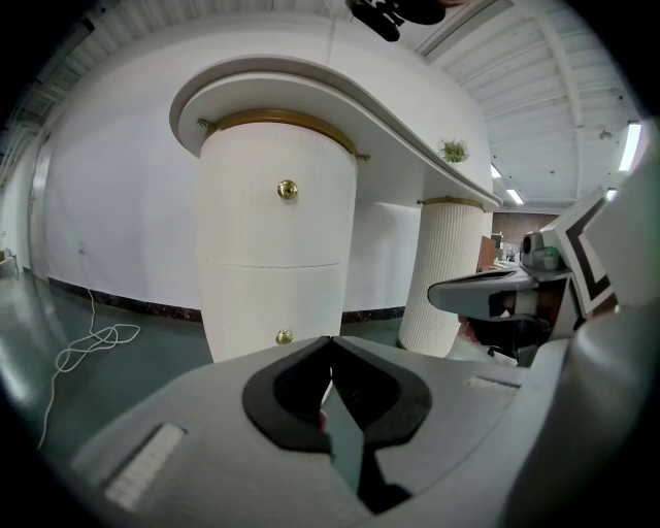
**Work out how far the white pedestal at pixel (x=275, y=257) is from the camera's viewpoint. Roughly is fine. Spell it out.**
Twenty-three centimetres

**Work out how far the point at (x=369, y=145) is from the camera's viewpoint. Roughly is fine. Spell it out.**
Twenty-eight centimetres

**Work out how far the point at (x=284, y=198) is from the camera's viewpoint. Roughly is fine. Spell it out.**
Twenty centimetres

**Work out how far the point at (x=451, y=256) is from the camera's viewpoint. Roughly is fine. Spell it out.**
Fifty-three centimetres

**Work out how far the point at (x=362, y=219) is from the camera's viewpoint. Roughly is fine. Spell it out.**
Eighty-four centimetres

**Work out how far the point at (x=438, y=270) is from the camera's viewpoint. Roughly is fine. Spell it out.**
Fifty-seven centimetres

